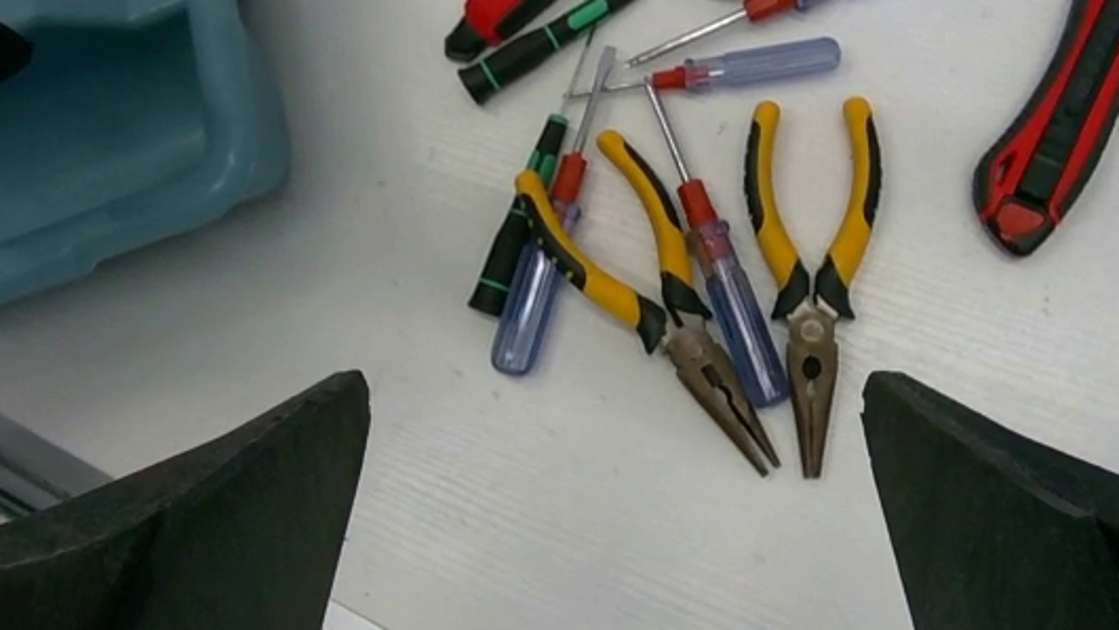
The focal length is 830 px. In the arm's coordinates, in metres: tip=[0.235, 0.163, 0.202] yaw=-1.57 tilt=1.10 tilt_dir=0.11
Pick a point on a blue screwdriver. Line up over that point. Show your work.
Blue screwdriver: at (734, 308)
Going straight down, the gripper lands at: (725, 443)
Gap right in the picture ≈ 0.007 m
Gap up in the picture ≈ 0.055 m
Picture right, in the arm's axes = (cos(yaw), sin(yaw)) = (cos(-1.57), sin(-1.57)) = (0.001, -1.000)
Picture up, in the arm's axes = (-sin(yaw), cos(yaw)) = (1.000, 0.001)
Move = gap right * picture right + gap up * picture up = 0.007 * (0.001, -1.000) + 0.055 * (1.000, 0.001) = (0.055, -0.007) m
Target = tip + move = (0.235, 0.163) + (0.055, -0.007) = (0.290, 0.156) m
Distance to move = sqrt(0.055^2 + (-0.007)^2) = 0.055 m
Lined up to begin with (within 0.02 m)? 0.055 >= 0.02, so no
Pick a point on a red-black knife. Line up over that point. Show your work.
Red-black knife: at (1075, 72)
Going straight down, the gripper lands at: (725, 443)
Gap right in the picture ≈ 0.152 m
Gap up in the picture ≈ 0.144 m
Picture right, in the arm's axes = (cos(yaw), sin(yaw)) = (cos(-1.57), sin(-1.57)) = (0.001, -1.000)
Picture up, in the arm's axes = (-sin(yaw), cos(yaw)) = (1.000, 0.001)
Move = gap right * picture right + gap up * picture up = 0.152 * (0.001, -1.000) + 0.144 * (1.000, 0.001) = (0.144, -0.152) m
Target = tip + move = (0.235, 0.163) + (0.144, -0.152) = (0.379, 0.011) m
Distance to move = sqrt(0.144^2 + (-0.152)^2) = 0.209 m
Lined up to begin with (within 0.02 m)? 0.209 >= 0.02, so no
